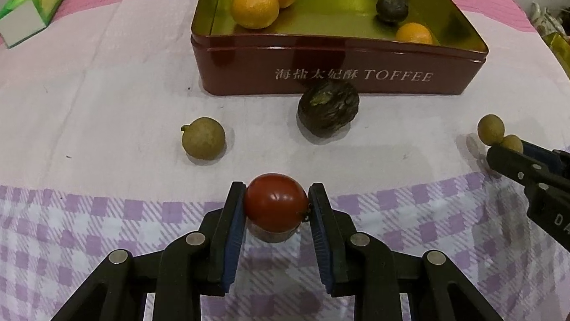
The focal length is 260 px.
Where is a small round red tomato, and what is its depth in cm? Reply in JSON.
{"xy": [275, 201], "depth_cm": 10.3}
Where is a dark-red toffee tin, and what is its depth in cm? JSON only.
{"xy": [317, 73], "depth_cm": 16.8}
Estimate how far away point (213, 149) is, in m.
0.143
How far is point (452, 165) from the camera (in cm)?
15.5
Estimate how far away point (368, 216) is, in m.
0.137
